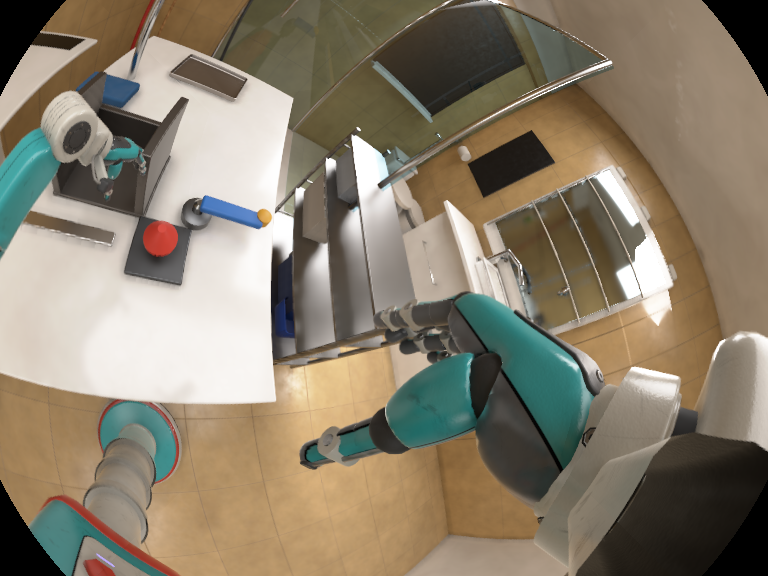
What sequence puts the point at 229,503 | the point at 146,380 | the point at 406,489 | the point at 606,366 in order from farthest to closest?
the point at 406,489 → the point at 606,366 → the point at 229,503 → the point at 146,380

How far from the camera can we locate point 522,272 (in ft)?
5.458

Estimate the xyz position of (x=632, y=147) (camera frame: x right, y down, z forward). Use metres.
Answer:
(2.170, -1.227, 1.257)

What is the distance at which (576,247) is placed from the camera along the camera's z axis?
1.561 m

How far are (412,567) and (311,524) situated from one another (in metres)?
1.246

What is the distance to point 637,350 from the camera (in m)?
1.178

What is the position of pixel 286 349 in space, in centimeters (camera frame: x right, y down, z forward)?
(-48.7, 30.7, 120.4)

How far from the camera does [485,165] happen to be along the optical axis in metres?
2.252

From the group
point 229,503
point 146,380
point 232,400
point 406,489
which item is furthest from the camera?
point 406,489

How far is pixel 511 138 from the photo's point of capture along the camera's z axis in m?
2.099

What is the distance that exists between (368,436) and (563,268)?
206.7 centimetres

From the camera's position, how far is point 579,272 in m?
1.527

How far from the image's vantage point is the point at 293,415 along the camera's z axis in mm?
1271

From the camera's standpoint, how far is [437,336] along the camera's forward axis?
127 millimetres

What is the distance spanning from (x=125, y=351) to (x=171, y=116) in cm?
39.8

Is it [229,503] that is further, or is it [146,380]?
[229,503]

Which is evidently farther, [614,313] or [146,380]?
[614,313]

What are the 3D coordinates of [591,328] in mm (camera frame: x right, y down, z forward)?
(1533, 299, 1465)

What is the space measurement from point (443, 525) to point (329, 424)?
1.784 meters

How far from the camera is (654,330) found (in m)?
1.104

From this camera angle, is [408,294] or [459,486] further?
[459,486]

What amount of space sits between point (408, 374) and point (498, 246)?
4.223 feet

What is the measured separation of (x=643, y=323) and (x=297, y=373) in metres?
2.398
